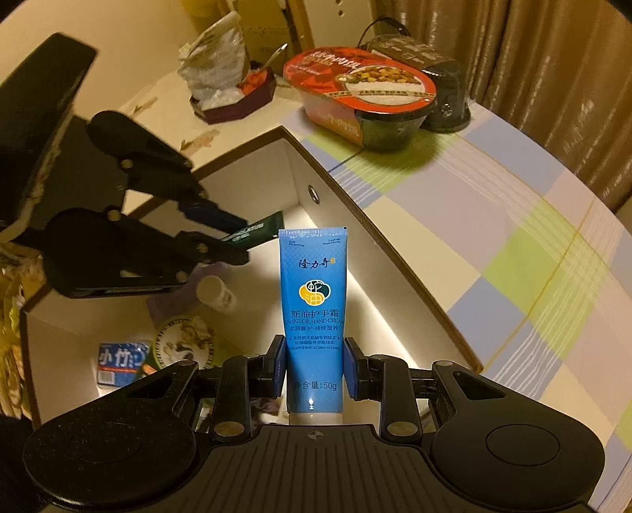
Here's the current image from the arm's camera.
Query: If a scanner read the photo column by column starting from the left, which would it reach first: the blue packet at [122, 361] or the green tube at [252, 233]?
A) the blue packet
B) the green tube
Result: A
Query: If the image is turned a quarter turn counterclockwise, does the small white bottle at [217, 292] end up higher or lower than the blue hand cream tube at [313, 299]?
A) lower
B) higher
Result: A
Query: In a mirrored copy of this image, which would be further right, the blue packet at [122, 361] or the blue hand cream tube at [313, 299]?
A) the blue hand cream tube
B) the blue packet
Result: B
